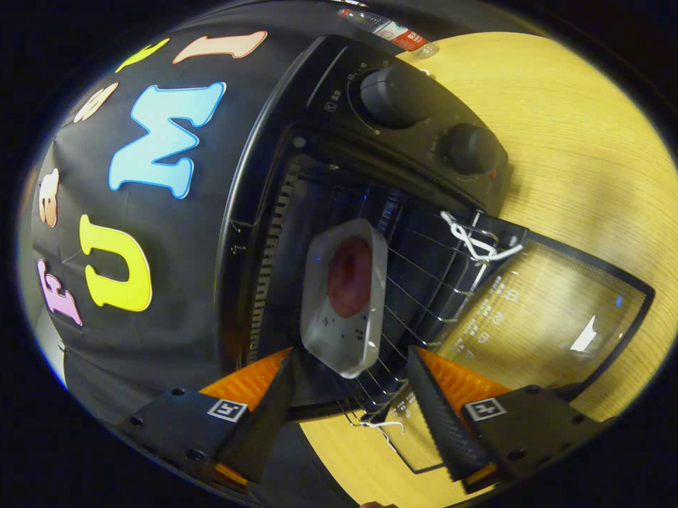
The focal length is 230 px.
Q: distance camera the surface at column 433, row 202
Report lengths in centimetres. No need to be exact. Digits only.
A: 12
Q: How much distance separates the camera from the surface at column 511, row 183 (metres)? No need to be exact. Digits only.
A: 0.14
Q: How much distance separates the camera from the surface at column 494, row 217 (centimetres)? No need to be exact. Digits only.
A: 12
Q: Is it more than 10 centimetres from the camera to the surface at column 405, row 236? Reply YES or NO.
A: YES
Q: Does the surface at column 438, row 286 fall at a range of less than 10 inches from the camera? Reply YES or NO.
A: YES
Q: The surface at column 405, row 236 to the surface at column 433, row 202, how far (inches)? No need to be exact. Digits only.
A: 3
